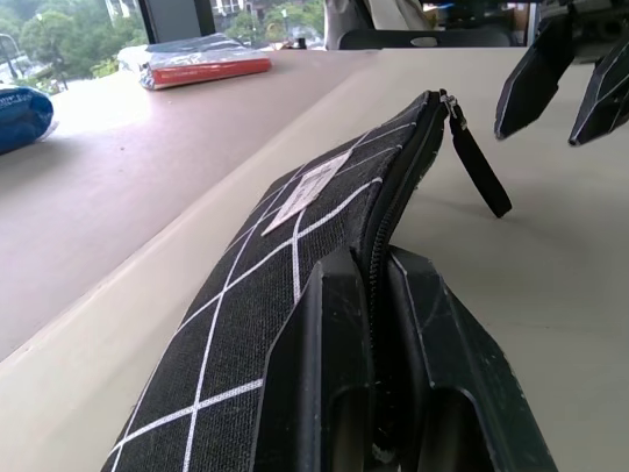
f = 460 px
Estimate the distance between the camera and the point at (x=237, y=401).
Roughly 10.8 centimeters.
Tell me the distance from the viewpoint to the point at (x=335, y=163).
Roughly 18.8 centimeters.
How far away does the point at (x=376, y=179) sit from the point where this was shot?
Roughly 11.7 centimeters.
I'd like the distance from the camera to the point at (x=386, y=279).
Roughly 8.3 centimeters.
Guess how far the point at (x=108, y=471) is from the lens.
Roughly 13.0 centimeters.
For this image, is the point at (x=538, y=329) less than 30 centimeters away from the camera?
Yes.
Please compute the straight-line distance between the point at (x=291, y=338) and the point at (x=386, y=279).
Roughly 2.3 centimeters.
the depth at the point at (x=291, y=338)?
Roughly 6.9 centimeters.
